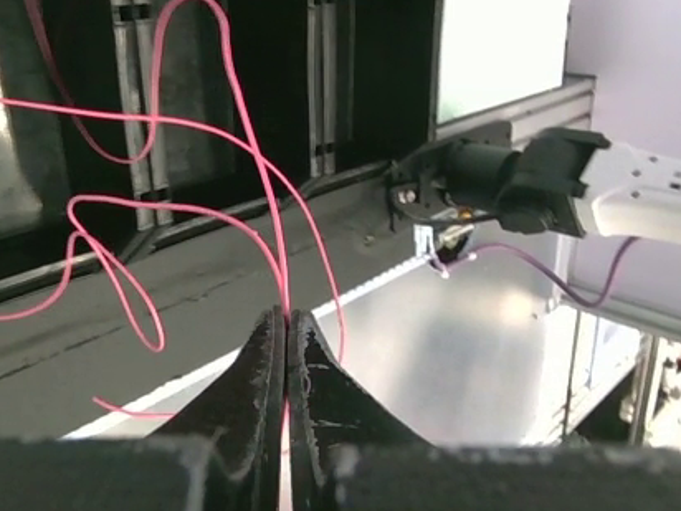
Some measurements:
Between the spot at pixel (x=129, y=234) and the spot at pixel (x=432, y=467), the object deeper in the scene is the spot at pixel (x=129, y=234).
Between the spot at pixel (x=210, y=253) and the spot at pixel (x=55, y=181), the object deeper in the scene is the spot at pixel (x=210, y=253).
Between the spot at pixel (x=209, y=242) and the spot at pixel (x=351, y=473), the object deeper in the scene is the spot at pixel (x=209, y=242).
